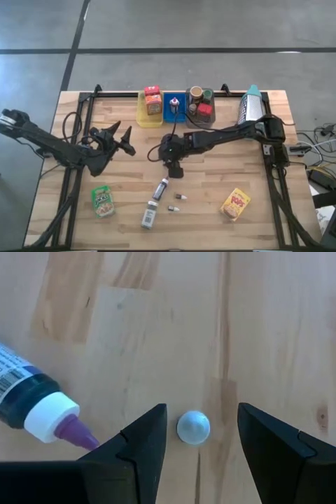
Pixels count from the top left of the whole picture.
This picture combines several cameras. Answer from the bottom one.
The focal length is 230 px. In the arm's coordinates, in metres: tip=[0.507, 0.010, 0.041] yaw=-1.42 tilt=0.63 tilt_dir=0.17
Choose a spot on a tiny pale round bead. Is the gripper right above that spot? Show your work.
Tiny pale round bead: at (192, 426)
Where the gripper would land: (203, 422)
Error right in the picture ≈ -0.007 m
Error up in the picture ≈ -0.003 m
Picture right, in the arm's axes = (cos(yaw), sin(yaw)) = (cos(-1.42), sin(-1.42)) = (0.150, -0.989)
Picture up, in the arm's axes = (-sin(yaw), cos(yaw)) = (0.989, 0.150)
Move = error right × picture right + error up × picture up = -0.007 × (0.150, -0.989) + (-0.003) × (0.989, 0.150) = (-0.004, 0.006) m
Goal = tip + move = (0.507, 0.010) + (-0.004, 0.006) = (0.503, 0.016) m
Distance to move = √((-0.004)² + 0.006²) = 0.007 m
Lined up (within 0.02 m)? 0.007 < 0.02, so yes
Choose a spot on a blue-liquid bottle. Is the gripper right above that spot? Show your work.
Blue-liquid bottle: at (11, 392)
Where the gripper would land: (203, 422)
Error right in the picture ≈ -0.105 m
Error up in the picture ≈ 0.013 m
Picture right, in the arm's axes = (cos(yaw), sin(yaw)) = (cos(-1.42), sin(-1.42)) = (0.150, -0.989)
Picture up, in the arm's axes = (-sin(yaw), cos(yaw)) = (0.989, 0.150)
Move = error right × picture right + error up × picture up = -0.105 × (0.150, -0.989) + 0.013 × (0.989, 0.150) = (-0.003, 0.106) m
Goal = tip + move = (0.507, 0.010) + (-0.003, 0.106) = (0.504, 0.116) m
Distance to move = √((-0.003)² + 0.106²) = 0.106 m
Lined up (within 0.02 m)? 0.106 ≥ 0.02, so no
